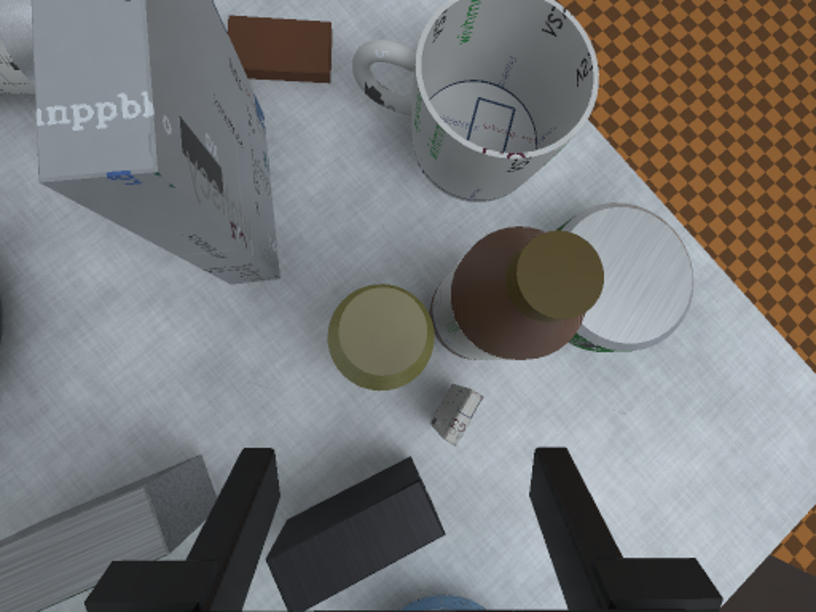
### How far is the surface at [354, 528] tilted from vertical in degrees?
around 90°

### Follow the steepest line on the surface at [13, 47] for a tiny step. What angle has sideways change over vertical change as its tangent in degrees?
around 36°

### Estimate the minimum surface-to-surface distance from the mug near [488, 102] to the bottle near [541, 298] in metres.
around 0.04 m

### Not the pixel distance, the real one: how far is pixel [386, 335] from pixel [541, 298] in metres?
around 0.05 m

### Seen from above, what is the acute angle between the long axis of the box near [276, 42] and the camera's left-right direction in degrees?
around 1°

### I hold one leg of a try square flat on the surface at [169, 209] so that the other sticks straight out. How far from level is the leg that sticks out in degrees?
around 0°

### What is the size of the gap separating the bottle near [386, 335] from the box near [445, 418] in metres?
around 0.03 m

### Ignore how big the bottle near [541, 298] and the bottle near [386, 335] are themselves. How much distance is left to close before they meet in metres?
around 0.01 m

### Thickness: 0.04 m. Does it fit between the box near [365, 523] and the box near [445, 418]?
no

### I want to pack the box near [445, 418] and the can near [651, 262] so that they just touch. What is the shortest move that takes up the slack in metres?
around 0.07 m

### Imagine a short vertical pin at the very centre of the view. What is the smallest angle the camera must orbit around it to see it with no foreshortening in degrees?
around 82°

